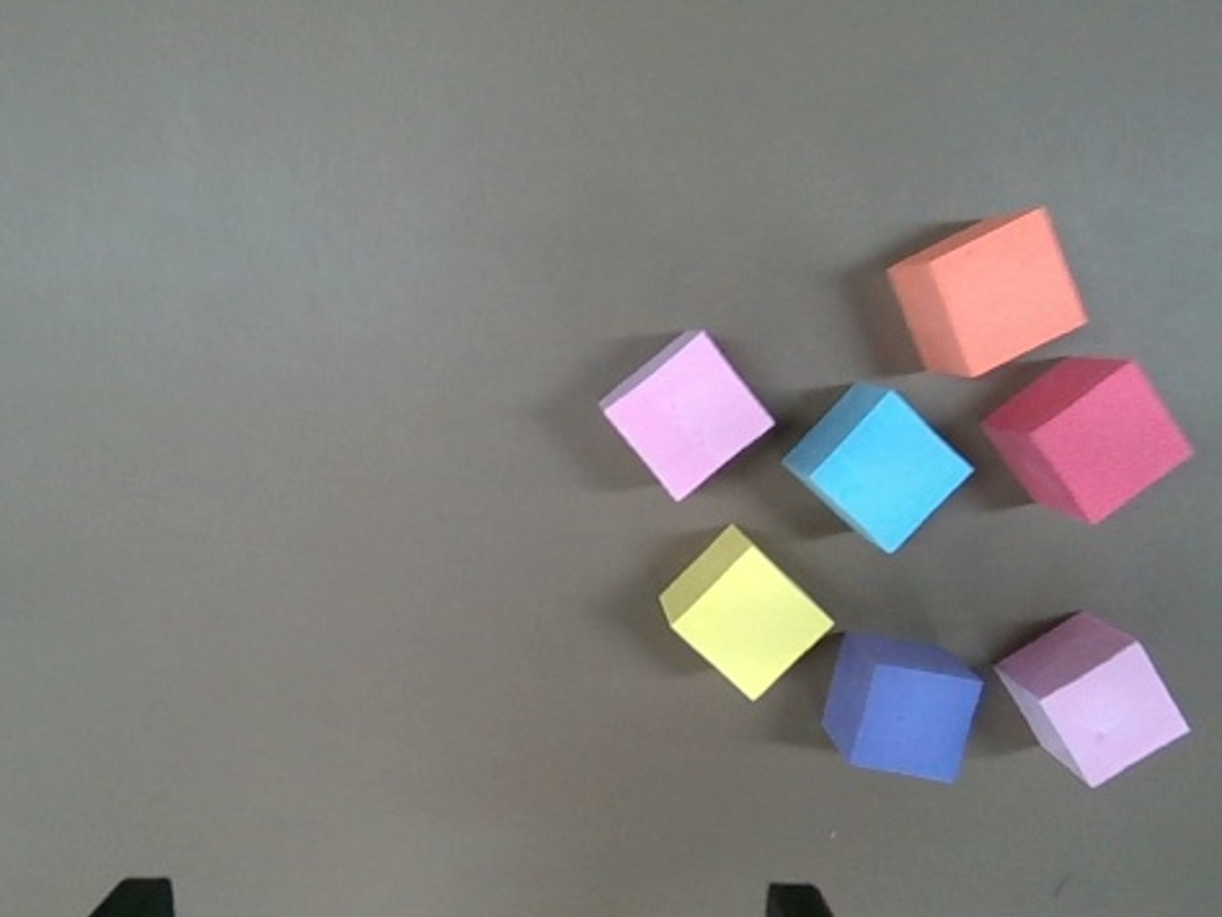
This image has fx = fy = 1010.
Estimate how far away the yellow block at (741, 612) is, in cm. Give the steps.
Physical span ≈ 7.8 cm
Edge pixels: (692, 563), (792, 663)
Apparent span = √((792 − 692)² + (663 − 563)²) = 141 px
Distance from the camera = focal length × physical span ÷ apparent span = 1010 × 7.8 ÷ 141 = 55.9 cm
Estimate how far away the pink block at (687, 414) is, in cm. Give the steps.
Physical span ≈ 6.3 cm
Edge pixels: (648, 364), (725, 461)
Apparent span = √((725 − 648)² + (461 − 364)²) = 124 px
Distance from the camera = focal length × physical span ÷ apparent span = 1010 × 6.3 ÷ 124 = 51.3 cm
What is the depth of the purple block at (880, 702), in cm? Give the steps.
Physical span ≈ 7.7 cm
Edge pixels: (829, 689), (969, 725)
Apparent span = √((969 − 829)² + (725 − 689)²) = 145 px
Distance from the camera = focal length × physical span ÷ apparent span = 1010 × 7.7 ÷ 145 = 53.6 cm
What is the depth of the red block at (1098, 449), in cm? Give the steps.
Physical span ≈ 8.0 cm
Edge pixels: (1045, 375), (1132, 496)
Apparent span = √((1132 − 1045)² + (496 − 375)²) = 149 px
Distance from the camera = focal length × physical span ÷ apparent span = 1010 × 8.0 ÷ 149 = 54.2 cm
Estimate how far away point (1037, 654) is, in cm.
57.9
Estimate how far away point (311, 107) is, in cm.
52.9
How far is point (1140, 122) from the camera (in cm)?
52.7
